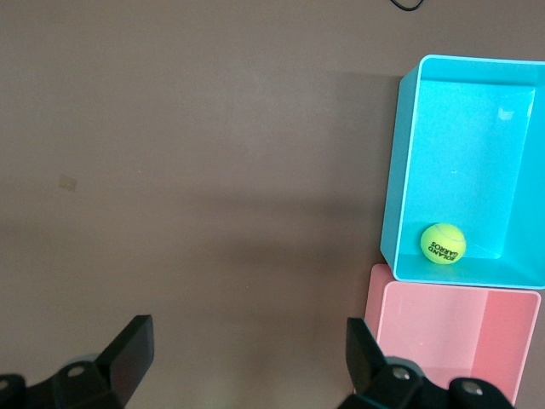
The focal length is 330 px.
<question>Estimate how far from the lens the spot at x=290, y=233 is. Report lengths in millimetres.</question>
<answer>I'd estimate 586 millimetres.</answer>
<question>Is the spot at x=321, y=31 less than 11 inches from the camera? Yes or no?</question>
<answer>no</answer>
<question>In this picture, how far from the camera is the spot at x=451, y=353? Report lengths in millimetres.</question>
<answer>The spot at x=451, y=353 sits about 621 millimetres away.</answer>
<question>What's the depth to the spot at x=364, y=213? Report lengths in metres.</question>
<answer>About 0.578 metres.</answer>
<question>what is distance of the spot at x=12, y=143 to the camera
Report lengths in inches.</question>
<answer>22.2 inches.</answer>
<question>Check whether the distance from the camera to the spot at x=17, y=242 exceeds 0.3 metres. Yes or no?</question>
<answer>yes</answer>
